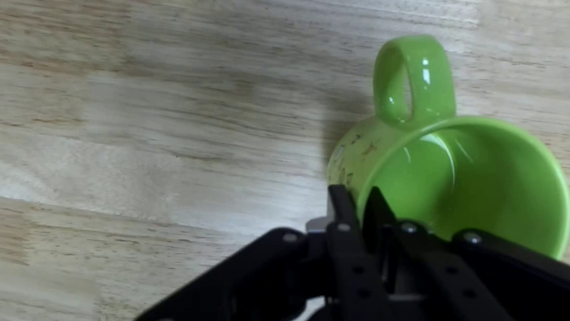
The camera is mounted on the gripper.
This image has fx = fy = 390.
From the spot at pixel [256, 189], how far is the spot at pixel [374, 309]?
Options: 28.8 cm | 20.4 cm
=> 20.4 cm
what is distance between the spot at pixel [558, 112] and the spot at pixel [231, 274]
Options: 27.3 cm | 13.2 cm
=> 27.3 cm
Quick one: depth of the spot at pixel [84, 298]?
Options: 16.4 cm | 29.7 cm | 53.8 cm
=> 29.7 cm
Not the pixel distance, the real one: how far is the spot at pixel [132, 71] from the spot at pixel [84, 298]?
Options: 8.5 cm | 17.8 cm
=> 17.8 cm
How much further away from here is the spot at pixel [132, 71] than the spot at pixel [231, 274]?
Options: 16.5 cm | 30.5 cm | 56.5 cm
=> 16.5 cm
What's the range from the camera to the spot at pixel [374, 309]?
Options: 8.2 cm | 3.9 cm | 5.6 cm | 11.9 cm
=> 8.2 cm
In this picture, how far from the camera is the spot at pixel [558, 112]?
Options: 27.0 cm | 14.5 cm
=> 27.0 cm
